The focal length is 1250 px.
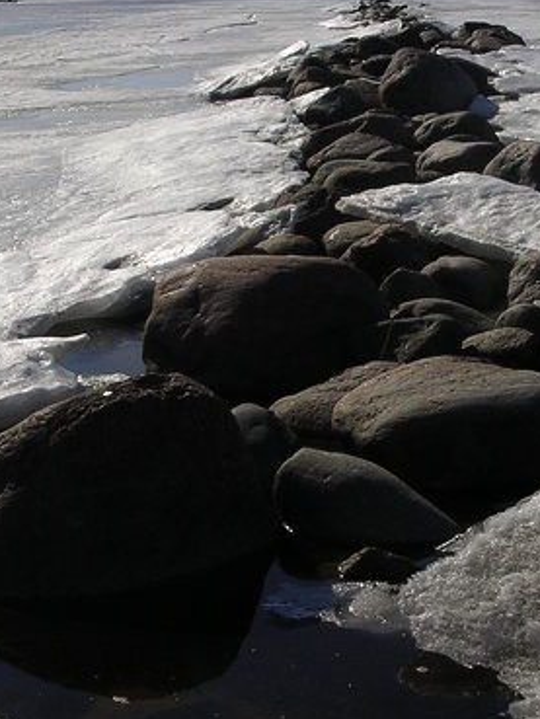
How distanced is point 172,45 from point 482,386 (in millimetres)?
22824

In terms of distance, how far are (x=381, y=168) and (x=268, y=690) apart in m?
5.64

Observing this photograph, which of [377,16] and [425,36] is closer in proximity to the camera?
[425,36]

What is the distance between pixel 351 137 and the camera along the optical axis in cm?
952

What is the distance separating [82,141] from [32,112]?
2899 millimetres

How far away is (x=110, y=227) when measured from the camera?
25.3 ft

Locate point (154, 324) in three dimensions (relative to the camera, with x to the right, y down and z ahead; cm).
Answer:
(-50, -16, 554)

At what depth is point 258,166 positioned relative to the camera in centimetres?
936

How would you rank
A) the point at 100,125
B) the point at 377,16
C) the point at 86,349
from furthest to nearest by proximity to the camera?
the point at 377,16
the point at 100,125
the point at 86,349

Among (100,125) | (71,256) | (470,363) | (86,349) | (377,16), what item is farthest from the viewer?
(377,16)

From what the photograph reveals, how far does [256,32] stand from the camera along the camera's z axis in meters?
30.5

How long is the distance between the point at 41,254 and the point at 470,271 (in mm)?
2573

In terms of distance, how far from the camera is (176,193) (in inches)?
338

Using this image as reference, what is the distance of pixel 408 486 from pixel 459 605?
2.28 feet

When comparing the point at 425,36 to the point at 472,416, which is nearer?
the point at 472,416

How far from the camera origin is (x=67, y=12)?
47153 mm

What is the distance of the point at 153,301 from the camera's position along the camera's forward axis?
595 cm

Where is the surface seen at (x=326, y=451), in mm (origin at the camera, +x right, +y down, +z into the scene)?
(199, 316, 4410)

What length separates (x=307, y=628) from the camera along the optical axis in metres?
3.41

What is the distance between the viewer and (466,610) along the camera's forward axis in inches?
134

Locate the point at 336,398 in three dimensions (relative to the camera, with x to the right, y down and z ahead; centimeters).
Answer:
(25, 14, 475)

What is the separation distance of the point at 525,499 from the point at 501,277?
262cm

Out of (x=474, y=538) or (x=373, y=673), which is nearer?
(x=373, y=673)
